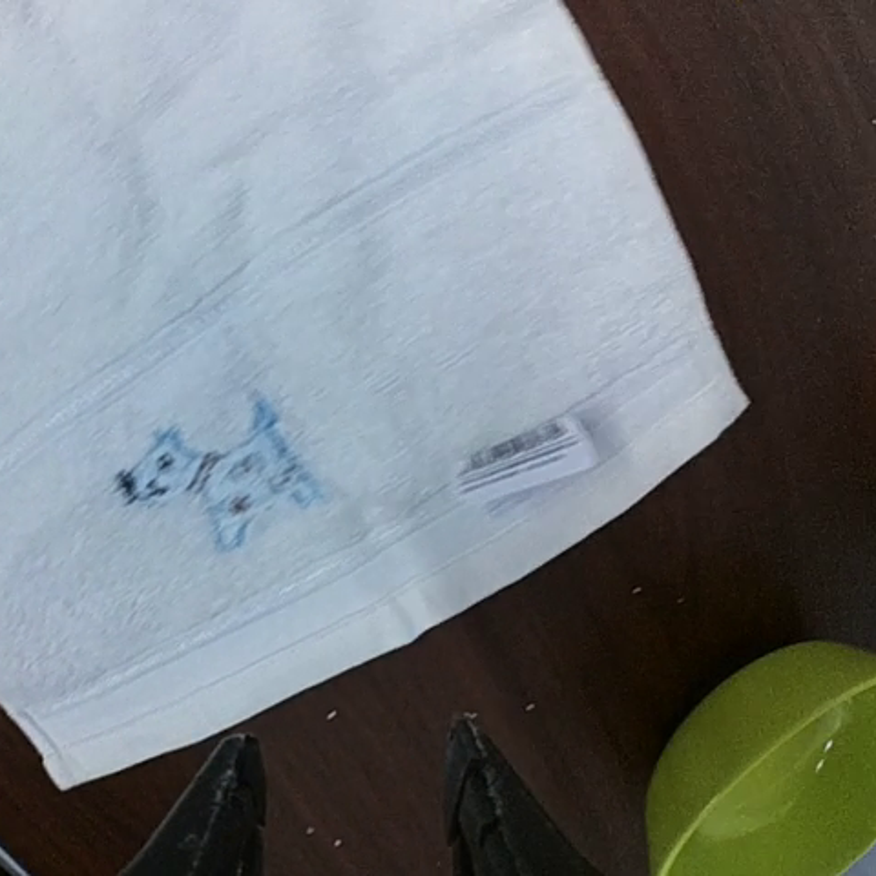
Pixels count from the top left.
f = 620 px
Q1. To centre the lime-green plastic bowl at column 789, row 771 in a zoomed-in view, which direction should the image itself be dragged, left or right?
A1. Left

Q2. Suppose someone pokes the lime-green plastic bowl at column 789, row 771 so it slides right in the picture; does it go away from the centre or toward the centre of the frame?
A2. Away from the centre

